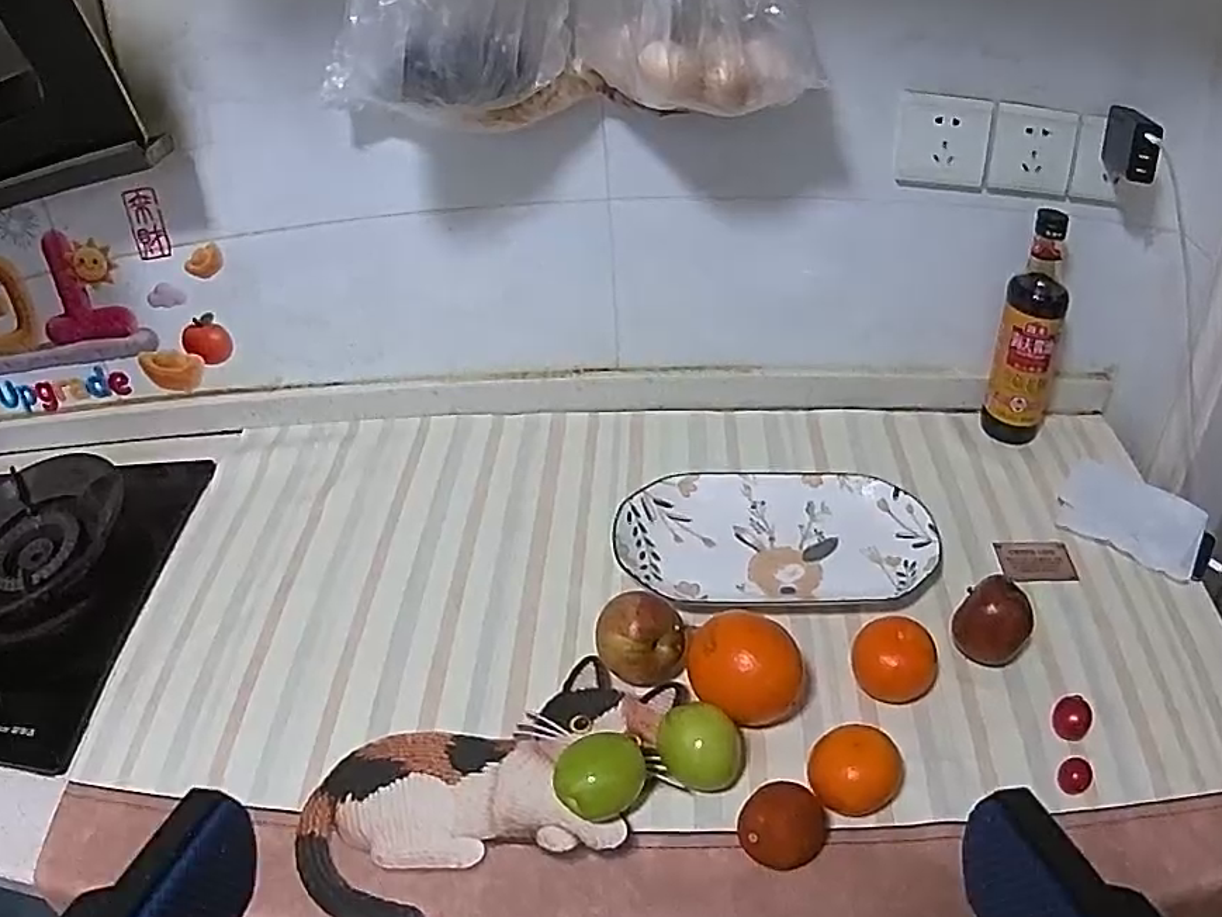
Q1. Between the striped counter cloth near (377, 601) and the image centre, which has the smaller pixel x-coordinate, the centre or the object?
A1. The object

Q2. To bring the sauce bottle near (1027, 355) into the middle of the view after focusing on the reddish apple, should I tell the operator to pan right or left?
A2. Right

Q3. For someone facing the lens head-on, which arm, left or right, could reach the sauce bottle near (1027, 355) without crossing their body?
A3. Left

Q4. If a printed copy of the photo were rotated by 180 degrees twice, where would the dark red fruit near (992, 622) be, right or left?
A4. Right

